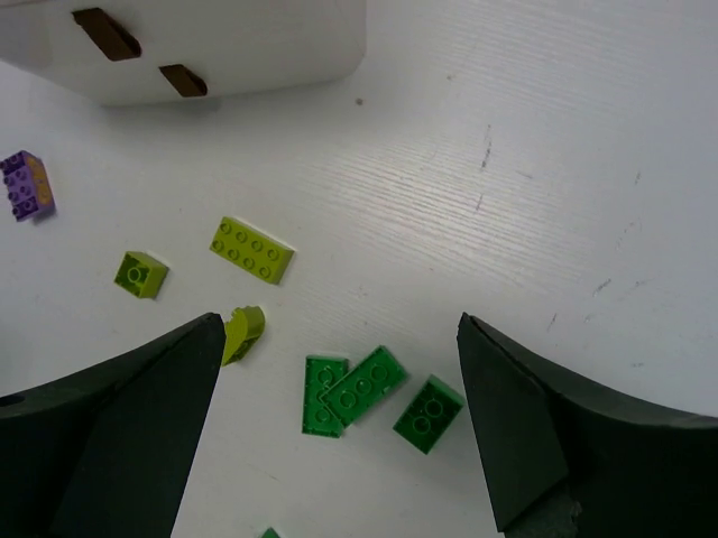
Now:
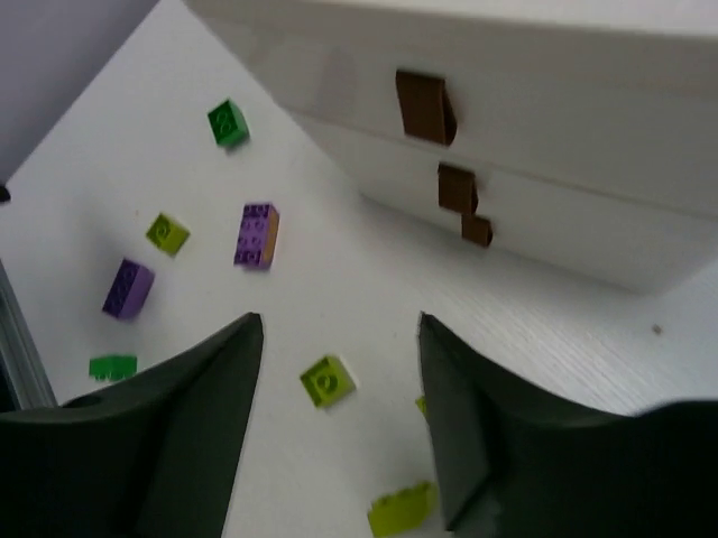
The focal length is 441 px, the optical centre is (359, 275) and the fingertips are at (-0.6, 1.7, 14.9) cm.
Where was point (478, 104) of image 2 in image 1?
out of view
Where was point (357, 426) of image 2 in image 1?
[185, 296]
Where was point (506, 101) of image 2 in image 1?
out of view
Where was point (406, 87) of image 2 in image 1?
out of view
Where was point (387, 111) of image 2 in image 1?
out of view
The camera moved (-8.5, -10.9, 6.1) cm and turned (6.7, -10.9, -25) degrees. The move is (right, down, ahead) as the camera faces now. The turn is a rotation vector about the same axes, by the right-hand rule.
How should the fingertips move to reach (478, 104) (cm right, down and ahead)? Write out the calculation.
Same point in image 1: out of view, so can't triangulate
Depth by eye: about 16.5 cm
Right of the camera = (x - centre x) * depth / focal length = (478 - 359) * 16.5 / 441 = 4.5 cm
Down from the camera = (y - centre y) * depth / focal length = (104 - 275) * 16.5 / 441 = -6.4 cm
Offset = (right, down, depth) - fingertips = (4.5, -6.4, 16.5) - (-0.6, 1.7, 14.9) = (5.1, -8.1, 1.6) cm
Is that point where the fingertips would close? no
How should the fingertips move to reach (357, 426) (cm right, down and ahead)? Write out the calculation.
Same point in image 1: (185, 296)
Lens distortion: small
Corrected for the turn = (185, 296) rotated by (-6.7, 10.9, 25) degrees = (270, 290)
Shift in y = 290 - 426 = -136 px
Pixels from centre = 290 - 275 = 15 px
Depth = (focal length * move down - pixels from centre * move ahead) / shift = (441 * (-10.9) - 15 * 6.1) / (-136) = (-4806.9 - 91.5) / (-136) = -4898.4 / (-136) = 36.0 cm
Right of the camera = (x - centre x) * depth / focal length = (357 - 359) * 36.0 / 441 = -0.2 cm
Down from the camera = (y - centre y) * depth / focal length = (426 - 275) * 36.0 / 441 = 12.3 cm
Offset = (right, down, depth) - fingertips = (-0.2, 12.3, 36.0) - (-0.6, 1.7, 14.9) = (0.4, 10.6, 21.1) cm
Is that point where the fingertips would close? no
